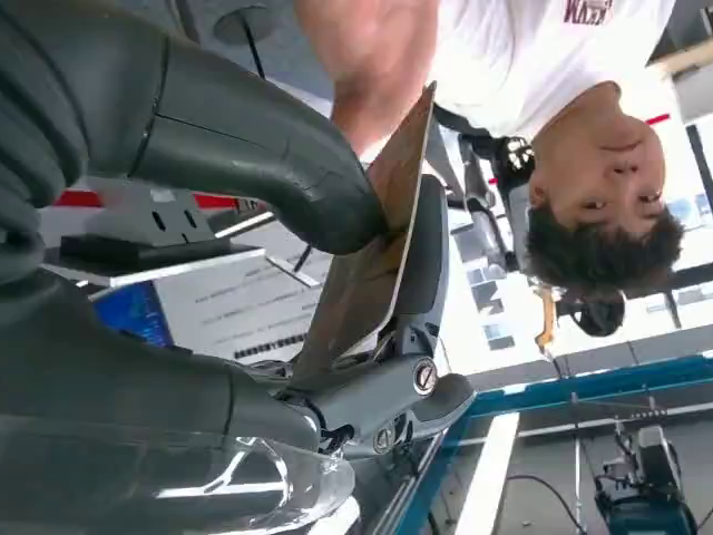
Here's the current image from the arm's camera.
The spot at pixel 93,195 sits 1.10 m from the camera.
The camera's distance to the spot at pixel 710,85 comes out to 2.29 m.
In the real scene, the spot at pixel 518,225 and the spot at pixel 477,186 are separated by 0.29 m, point to point.
A string stretched from the spot at pixel 519,221 to the spot at pixel 710,85 would measure 1.42 m.
The camera's distance to the spot at pixel 518,225 comes out to 1.81 m.
